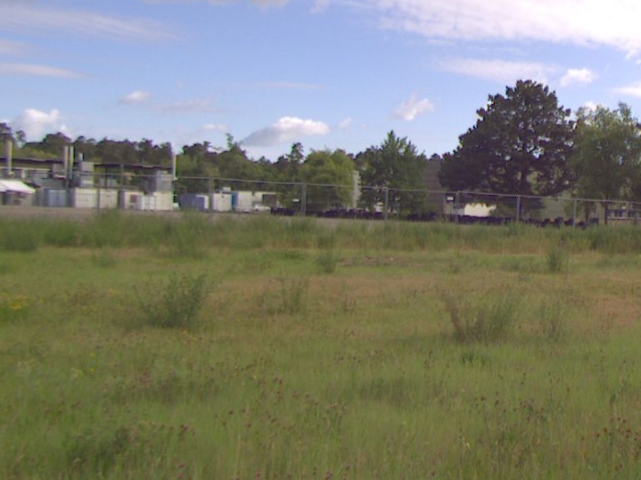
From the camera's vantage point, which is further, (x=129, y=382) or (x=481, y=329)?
(x=481, y=329)

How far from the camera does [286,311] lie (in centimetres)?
1176

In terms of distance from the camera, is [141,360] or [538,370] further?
[141,360]

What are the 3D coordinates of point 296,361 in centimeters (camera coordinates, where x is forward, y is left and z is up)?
(813, 18, -105)

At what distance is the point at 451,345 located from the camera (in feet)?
29.3

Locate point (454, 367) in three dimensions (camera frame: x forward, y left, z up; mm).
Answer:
(7411, -1133, -1035)

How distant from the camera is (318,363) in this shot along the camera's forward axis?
26.6 ft

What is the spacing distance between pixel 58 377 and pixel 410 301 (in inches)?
259

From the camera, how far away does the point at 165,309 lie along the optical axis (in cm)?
1080

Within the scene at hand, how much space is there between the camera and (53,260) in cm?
1718

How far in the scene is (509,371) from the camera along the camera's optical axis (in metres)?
7.76

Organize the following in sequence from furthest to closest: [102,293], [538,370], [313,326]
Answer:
[102,293] > [313,326] > [538,370]

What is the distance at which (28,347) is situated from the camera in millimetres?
8333

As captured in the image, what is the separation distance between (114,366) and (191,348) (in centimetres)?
121

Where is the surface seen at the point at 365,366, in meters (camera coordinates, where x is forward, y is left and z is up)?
(7.45, -0.39, -1.01)

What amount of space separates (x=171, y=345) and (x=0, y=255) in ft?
36.4

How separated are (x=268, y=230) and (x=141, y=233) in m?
4.25

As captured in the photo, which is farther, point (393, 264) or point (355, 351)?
point (393, 264)

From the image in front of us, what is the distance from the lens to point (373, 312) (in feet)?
38.7

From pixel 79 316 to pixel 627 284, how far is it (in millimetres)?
10785

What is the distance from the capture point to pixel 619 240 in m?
26.0

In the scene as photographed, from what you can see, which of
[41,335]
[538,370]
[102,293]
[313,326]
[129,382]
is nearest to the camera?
[129,382]

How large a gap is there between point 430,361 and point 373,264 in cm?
1190
